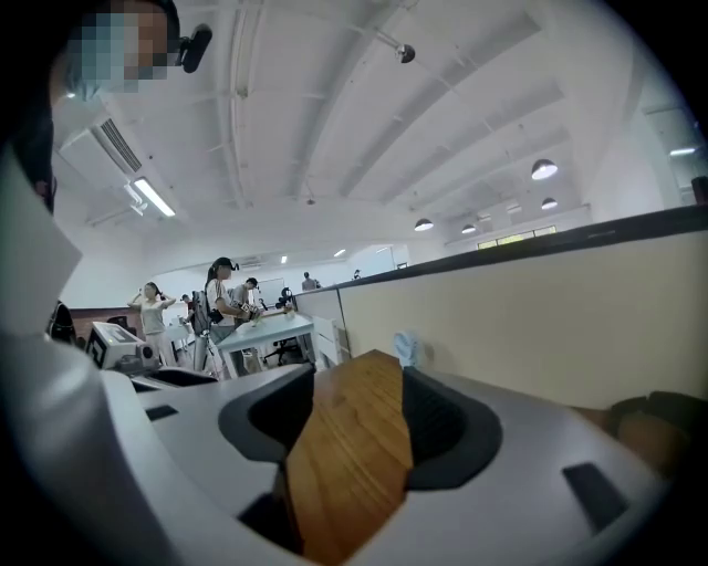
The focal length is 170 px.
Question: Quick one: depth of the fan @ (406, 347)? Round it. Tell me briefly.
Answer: The depth at the fan @ (406, 347) is 0.4 meters.

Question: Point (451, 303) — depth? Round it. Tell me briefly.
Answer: The z-distance from the camera to point (451, 303) is 0.3 meters.

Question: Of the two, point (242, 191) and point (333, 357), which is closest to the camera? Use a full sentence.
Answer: Comparing point (242, 191) with point (333, 357), the nearer to the camera is point (333, 357).

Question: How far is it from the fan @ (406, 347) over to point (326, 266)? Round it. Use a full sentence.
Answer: In the real scene, the fan @ (406, 347) and point (326, 266) are separated by 5.0 meters, point to point.

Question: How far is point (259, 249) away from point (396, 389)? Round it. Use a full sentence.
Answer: A straight line from point (259, 249) to point (396, 389) would be 4.1 meters long.

